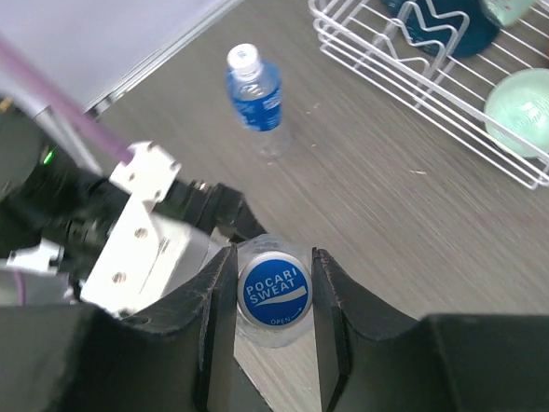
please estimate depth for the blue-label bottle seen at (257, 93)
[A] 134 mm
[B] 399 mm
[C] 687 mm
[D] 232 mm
B
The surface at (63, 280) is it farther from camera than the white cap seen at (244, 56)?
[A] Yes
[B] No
A
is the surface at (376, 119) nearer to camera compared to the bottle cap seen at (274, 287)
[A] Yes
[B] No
B
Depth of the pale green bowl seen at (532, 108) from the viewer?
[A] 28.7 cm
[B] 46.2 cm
B
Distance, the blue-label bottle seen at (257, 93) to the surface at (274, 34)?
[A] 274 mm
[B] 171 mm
A
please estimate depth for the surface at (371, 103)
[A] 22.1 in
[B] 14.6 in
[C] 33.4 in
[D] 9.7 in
A
